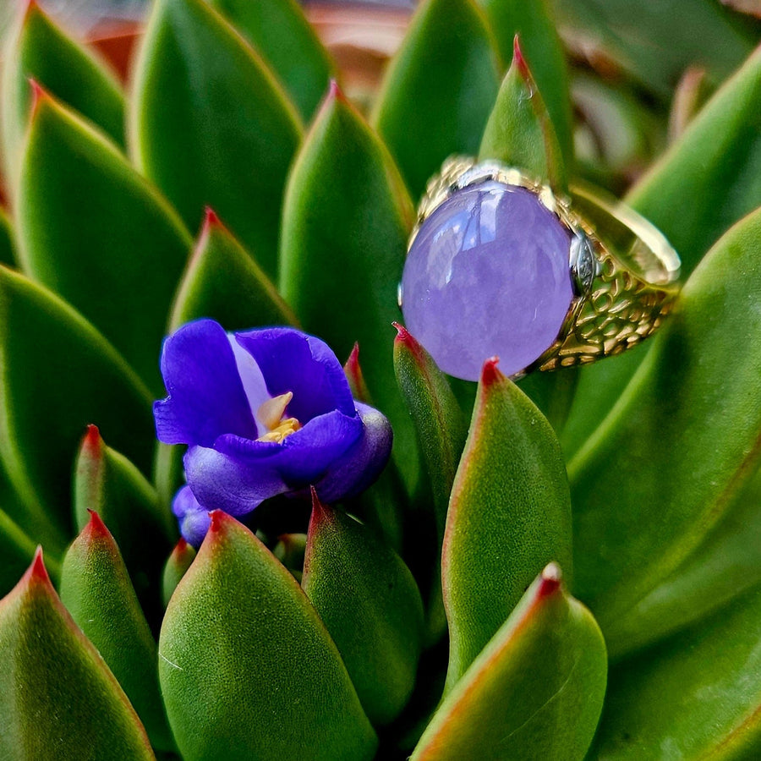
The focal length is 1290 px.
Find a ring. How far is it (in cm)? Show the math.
Location: (528, 273)
Edges: (407, 260), (678, 288)
Size in the image = sqrt((678 - 407)**2 + (288 - 260)**2) = 272 px
Real size ~ 2.0 cm
Distance = focal length * real size / size in the image = 1290 * 2.0 / 272 = 9.5 cm
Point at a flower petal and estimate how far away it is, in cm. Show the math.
Location: (269, 462)
Edges: (193, 488), (362, 432)
Size in the image = sqrt((362 - 193)**2 + (488 - 432)**2) = 178 px
Real size ~ 1.2 cm
Distance = focal length * real size / size in the image = 1290 * 1.2 / 178 = 8.7 cm
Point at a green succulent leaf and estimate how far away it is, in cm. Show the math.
Location: (351, 253)
Edges: (334, 87), (408, 486)
Size in the image = sqrt((408 - 334)**2 + (486 - 87)**2) = 406 px
Real size ~ 3.3 cm
Distance = focal length * real size / size in the image = 1290 * 3.3 / 406 = 10.5 cm
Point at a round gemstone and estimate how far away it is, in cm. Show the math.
Location: (488, 279)
Edges: (461, 377), (513, 186)
Size in the image = sqrt((513 - 461)**2 + (377 - 186)**2) = 198 px
Real size ~ 1.4 cm
Distance = focal length * real size / size in the image = 1290 * 1.4 / 198 = 9.1 cm
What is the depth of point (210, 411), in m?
0.090
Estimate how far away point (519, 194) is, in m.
0.093
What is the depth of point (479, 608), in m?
0.081
